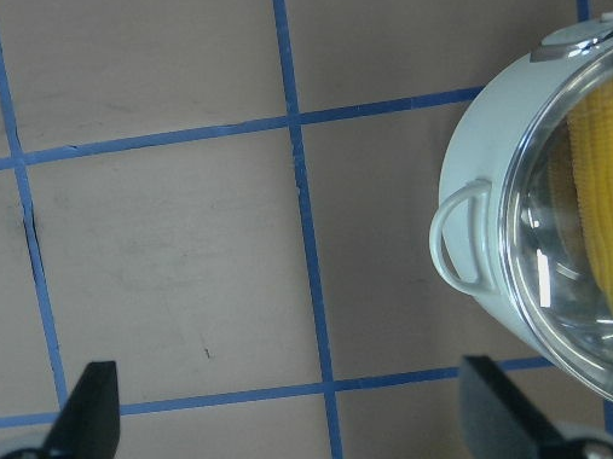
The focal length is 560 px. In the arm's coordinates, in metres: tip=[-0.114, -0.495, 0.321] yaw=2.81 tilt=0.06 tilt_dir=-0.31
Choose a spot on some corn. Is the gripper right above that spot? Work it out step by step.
Corn: pixel (595, 120)
Where the gripper would land: (277, 198)
Offset right in the image ≈ 0.209 m
Offset up in the image ≈ 0.066 m
Image right, in the arm's axes = (cos(yaw), sin(yaw)) = (cos(2.81), sin(2.81)) = (-0.946, 0.326)
Image up, in the arm's axes = (-sin(yaw), cos(yaw)) = (-0.326, -0.946)
Move = offset right × image right + offset up × image up = 0.209 × (-0.946, 0.326) + 0.066 × (-0.326, -0.946) = (-0.219, 0.006) m
New position = tip + move = (-0.114, -0.495) + (-0.219, 0.006) = (-0.333, -0.489) m
Distance to move = √((-0.219)² + 0.006²) = 0.219 m
Lined up (within 0.02 m)? 0.219 ≥ 0.02, so no
